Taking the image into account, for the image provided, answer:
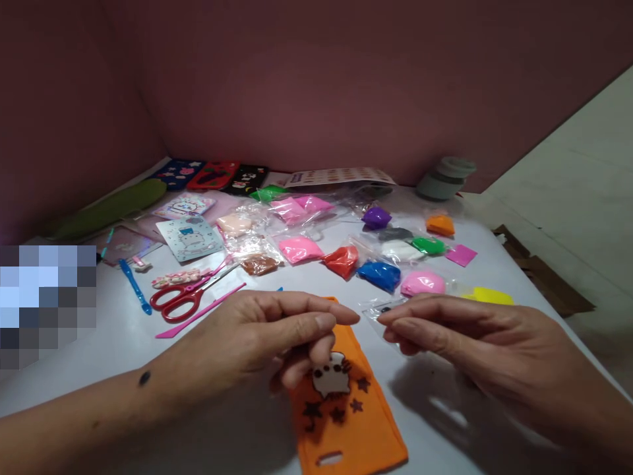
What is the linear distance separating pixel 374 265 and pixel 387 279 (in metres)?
0.028

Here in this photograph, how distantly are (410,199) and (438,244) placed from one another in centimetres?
16.9

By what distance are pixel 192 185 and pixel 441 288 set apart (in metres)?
0.459

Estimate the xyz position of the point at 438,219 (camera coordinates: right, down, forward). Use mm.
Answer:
(214, -43, 392)

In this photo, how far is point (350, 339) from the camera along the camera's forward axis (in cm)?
21.0

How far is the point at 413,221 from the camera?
16.02 inches

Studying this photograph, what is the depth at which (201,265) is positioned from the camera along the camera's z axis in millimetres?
256

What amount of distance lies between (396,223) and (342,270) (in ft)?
0.619

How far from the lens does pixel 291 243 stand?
0.312 meters

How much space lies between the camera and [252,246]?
28.9 centimetres

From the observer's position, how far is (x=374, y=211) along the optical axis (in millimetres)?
371

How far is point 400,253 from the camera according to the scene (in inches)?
12.38

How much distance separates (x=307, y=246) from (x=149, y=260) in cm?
20.9

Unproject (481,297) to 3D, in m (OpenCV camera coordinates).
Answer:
(0.205, 0.099, 0.282)

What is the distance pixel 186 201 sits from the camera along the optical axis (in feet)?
1.092

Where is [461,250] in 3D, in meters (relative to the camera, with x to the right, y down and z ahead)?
(0.234, 0.028, 0.364)

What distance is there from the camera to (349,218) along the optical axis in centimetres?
39.2
